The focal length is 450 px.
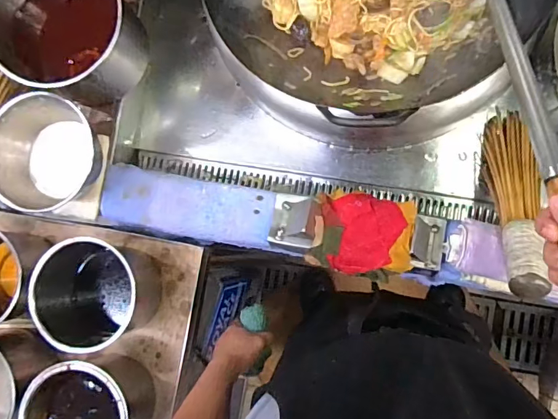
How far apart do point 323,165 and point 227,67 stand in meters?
0.229

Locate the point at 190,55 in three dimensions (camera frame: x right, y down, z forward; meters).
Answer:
(-0.156, -0.278, 0.839)

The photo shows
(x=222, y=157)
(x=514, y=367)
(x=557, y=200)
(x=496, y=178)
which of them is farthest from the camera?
(x=514, y=367)

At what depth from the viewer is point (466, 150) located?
693 mm

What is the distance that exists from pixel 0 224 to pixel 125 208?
0.241 m

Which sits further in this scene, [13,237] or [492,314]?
[492,314]

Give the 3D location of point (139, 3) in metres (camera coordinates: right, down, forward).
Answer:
(-0.219, -0.330, 0.753)

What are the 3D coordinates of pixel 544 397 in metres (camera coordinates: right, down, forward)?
(0.704, 0.498, 1.109)

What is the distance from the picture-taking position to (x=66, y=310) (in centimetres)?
71.8

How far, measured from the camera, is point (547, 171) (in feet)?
1.263

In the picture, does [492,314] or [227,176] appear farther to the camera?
[492,314]

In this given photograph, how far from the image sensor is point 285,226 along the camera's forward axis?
66.8cm

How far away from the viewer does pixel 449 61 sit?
54.0 cm

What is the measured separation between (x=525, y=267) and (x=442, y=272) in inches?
5.52

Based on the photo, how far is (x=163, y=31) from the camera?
2.610 feet

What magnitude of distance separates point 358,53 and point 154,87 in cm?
38.5

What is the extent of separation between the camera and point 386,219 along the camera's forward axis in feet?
2.086

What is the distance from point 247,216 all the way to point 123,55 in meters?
0.325

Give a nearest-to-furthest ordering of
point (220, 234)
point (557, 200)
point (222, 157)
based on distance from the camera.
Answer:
point (557, 200) < point (220, 234) < point (222, 157)

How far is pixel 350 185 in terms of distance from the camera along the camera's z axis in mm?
732

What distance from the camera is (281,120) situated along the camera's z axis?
75.8 centimetres

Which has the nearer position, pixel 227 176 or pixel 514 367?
pixel 227 176

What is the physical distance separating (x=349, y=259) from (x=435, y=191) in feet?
0.643
